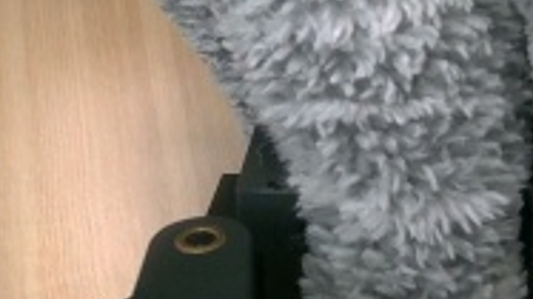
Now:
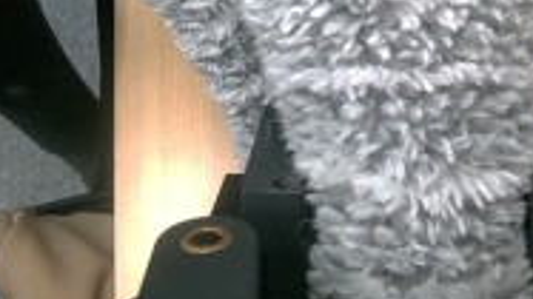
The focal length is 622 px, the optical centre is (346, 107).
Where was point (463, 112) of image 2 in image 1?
moved
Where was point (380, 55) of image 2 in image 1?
moved
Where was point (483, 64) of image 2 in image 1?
moved
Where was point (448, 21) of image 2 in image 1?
moved
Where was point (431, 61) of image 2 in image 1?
moved
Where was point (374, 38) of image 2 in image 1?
moved
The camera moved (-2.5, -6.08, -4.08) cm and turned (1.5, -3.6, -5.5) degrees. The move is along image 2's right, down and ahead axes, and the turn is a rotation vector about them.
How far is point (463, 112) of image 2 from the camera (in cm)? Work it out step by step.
Match in image 1: it moved, so can't triangulate
Depth ≈ 7.3 cm
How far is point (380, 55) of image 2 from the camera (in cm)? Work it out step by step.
Match in image 1: it moved, so can't triangulate
Depth ≈ 7.1 cm
